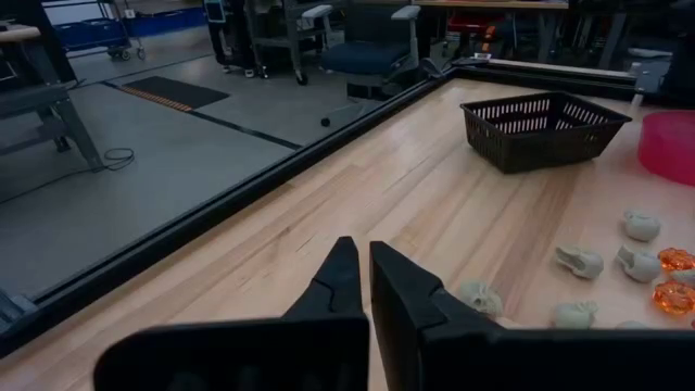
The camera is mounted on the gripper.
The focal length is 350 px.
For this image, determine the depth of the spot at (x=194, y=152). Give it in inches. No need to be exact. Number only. 82
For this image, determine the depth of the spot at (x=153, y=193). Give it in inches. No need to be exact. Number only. 69
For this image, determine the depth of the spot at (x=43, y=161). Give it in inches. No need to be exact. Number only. 83
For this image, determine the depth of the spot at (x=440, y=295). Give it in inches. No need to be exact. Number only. 3
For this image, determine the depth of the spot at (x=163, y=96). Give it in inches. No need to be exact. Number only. 115
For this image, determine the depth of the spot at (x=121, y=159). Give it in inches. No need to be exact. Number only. 82
